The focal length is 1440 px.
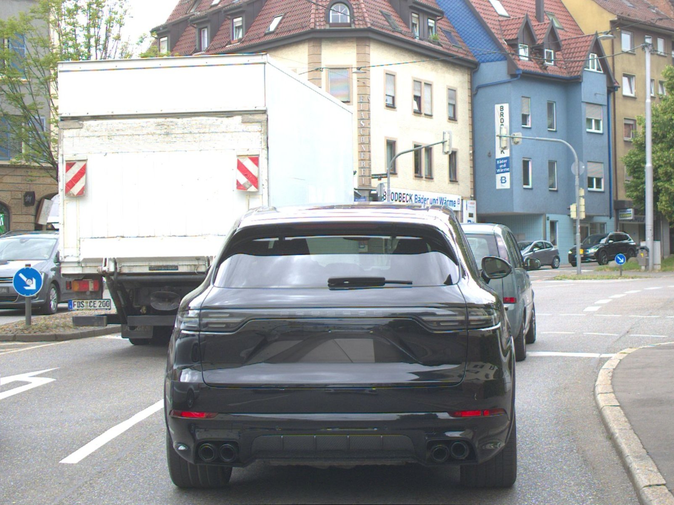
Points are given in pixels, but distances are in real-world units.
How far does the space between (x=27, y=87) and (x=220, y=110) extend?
36.1 metres

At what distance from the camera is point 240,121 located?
16.5m

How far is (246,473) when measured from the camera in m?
7.54

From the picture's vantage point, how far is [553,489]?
8.26m

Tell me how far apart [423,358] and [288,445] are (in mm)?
811

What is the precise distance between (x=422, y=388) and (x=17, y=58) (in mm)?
44348

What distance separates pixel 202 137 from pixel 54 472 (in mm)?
7879

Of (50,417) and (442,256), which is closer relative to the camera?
(442,256)

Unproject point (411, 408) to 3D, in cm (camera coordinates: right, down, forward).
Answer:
(38, 79, 734)

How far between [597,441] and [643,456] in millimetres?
1153

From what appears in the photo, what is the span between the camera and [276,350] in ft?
24.4

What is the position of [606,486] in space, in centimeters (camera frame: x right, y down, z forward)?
(159, 137, 851)

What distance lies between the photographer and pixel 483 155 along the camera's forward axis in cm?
7716

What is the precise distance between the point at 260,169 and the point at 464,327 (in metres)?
9.18

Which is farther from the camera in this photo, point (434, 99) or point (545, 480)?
point (434, 99)

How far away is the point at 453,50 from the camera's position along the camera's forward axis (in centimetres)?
7359

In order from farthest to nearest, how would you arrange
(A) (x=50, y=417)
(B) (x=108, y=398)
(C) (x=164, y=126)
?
(C) (x=164, y=126) → (B) (x=108, y=398) → (A) (x=50, y=417)

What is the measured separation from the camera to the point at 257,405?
24.1 ft

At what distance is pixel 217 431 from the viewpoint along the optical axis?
7.42 metres

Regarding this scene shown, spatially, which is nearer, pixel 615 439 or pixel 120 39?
pixel 615 439

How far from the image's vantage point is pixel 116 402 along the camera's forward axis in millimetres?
12815

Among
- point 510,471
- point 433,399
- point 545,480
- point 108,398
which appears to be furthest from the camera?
point 108,398

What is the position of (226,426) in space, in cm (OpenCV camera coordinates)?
(-58, 90, 754)
